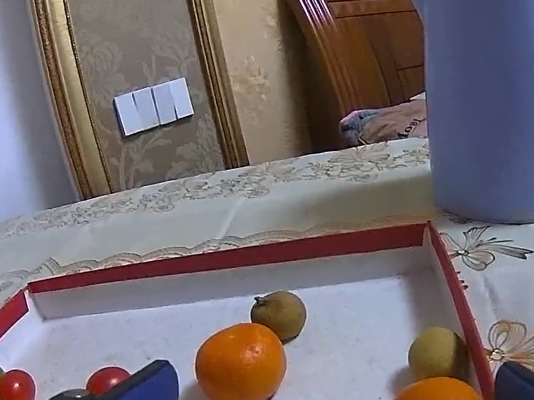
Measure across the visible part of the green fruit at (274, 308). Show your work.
Actual span ≈ 3.0 cm
Edge pixels: (257, 297), (302, 327)
Span in the image = √((302 − 257)² + (327 − 297)²) = 54 px
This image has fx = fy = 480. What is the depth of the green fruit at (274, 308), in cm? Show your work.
Depth = focal length × actual span / span in the image = 480 × 3.0 / 54 = 26.7 cm
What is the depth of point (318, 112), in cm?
126.8
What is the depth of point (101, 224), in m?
0.550
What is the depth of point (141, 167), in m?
1.006
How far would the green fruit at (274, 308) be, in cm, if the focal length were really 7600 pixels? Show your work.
Depth = focal length × actual span / span in the image = 7600 × 3.0 / 54 = 422.2 cm
